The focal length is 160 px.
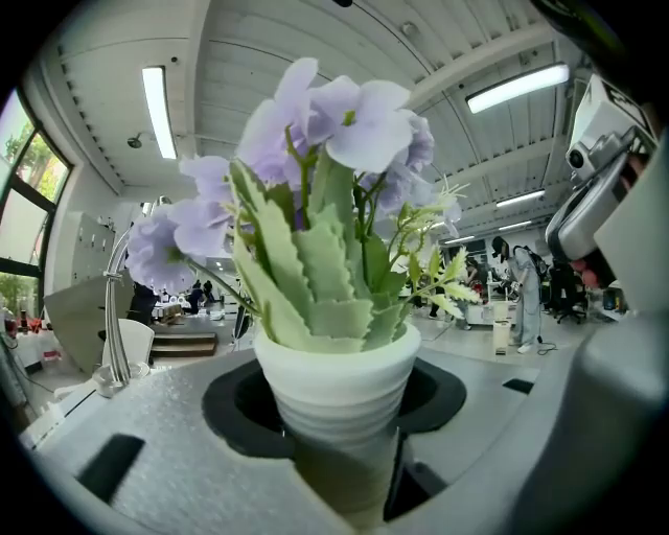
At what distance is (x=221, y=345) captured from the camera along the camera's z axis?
2.074 m
